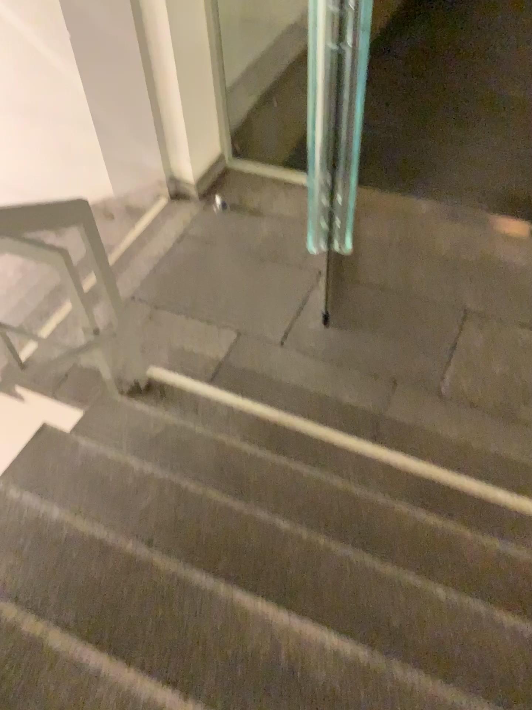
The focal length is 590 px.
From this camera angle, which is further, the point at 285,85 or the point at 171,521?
the point at 285,85

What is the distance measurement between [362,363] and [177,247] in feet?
4.39

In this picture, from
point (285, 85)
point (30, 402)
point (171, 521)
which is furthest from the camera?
point (285, 85)

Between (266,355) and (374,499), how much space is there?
100 cm

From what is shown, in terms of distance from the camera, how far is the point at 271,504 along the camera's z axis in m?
2.01

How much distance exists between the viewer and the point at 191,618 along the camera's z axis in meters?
1.48

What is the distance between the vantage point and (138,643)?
4.69 feet

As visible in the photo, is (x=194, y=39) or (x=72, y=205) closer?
(x=72, y=205)

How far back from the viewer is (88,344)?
2.37 meters

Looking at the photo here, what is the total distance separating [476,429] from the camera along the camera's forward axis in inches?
99.1

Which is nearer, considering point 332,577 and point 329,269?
point 332,577

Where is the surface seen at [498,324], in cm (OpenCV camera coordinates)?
(115, -11, 292)

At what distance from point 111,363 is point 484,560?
1549 mm

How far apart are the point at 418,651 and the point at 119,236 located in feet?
9.34

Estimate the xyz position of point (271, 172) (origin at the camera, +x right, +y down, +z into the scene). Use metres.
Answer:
(0.04, -1.14, 3.86)

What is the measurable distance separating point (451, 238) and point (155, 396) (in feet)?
6.28

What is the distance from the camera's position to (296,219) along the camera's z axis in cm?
353

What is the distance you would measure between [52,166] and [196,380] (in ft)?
7.54

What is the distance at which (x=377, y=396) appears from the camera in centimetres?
267

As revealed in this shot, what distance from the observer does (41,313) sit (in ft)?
11.5

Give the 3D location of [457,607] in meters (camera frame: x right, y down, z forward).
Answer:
(0.53, 0.71, 1.63)

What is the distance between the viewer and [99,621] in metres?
1.48

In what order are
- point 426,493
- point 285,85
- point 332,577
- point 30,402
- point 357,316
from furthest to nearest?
1. point 285,85
2. point 30,402
3. point 357,316
4. point 426,493
5. point 332,577
